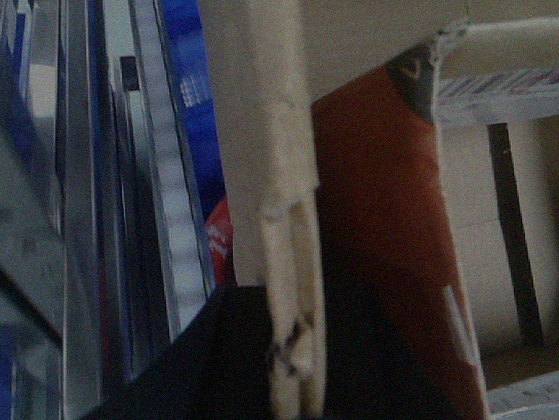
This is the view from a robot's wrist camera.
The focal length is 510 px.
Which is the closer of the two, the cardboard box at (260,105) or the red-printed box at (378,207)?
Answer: Going with the cardboard box.
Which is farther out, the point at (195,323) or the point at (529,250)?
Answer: The point at (529,250) is further.
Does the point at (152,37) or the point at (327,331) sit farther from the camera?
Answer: It would be the point at (152,37).
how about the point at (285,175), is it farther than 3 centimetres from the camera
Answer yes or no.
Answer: Yes
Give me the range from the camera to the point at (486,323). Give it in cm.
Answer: I'd say 30 centimetres.
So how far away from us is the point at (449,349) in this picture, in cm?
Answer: Estimated at 14 centimetres.
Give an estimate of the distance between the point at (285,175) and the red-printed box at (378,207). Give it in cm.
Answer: Close to 8 centimetres.
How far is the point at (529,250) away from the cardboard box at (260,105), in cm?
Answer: I get 28 centimetres.
